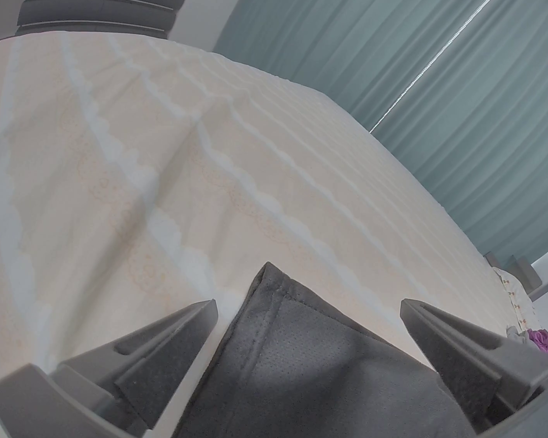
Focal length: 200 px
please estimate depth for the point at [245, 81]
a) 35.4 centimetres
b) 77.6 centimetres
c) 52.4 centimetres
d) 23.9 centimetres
a) 35.4 centimetres
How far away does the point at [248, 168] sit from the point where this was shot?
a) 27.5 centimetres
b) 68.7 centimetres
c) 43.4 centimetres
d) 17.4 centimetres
d) 17.4 centimetres
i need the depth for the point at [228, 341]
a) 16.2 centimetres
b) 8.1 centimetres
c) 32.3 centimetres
b) 8.1 centimetres
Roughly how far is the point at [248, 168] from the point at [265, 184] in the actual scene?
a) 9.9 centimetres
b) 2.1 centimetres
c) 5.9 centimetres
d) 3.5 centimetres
b) 2.1 centimetres
